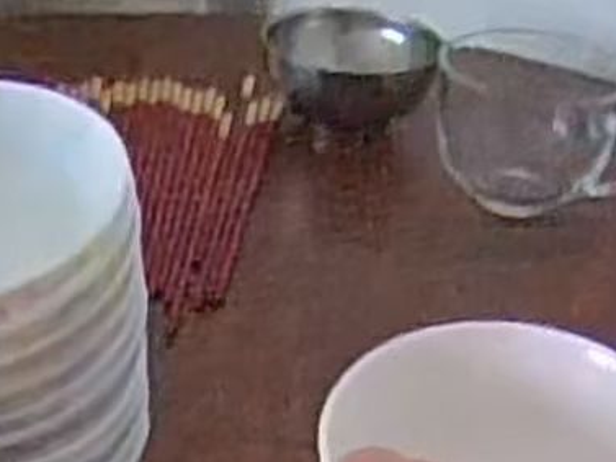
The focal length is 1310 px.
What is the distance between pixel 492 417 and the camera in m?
0.375

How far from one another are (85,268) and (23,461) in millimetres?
73

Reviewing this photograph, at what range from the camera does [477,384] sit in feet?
1.258

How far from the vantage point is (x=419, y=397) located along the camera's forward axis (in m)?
0.383

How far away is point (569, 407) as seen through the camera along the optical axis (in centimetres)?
37.4

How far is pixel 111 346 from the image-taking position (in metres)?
0.420

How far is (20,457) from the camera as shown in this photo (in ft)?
1.342

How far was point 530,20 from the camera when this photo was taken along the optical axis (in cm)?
133.8

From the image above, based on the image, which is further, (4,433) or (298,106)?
(298,106)

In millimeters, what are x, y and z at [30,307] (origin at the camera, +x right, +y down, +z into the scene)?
(-78, 22, 366)

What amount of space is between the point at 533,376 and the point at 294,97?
0.426 metres

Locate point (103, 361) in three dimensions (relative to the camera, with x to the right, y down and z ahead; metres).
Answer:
(-0.065, 0.042, 0.419)

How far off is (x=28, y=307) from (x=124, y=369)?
7.5 centimetres

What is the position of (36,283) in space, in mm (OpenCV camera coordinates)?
(-76, 15, 365)

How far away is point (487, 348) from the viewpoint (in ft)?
1.287

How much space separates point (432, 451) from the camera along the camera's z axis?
368 mm

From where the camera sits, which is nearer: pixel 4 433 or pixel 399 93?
pixel 4 433

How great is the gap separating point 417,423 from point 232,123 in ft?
1.481

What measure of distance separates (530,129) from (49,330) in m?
0.444

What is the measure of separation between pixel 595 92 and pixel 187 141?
24.4 cm
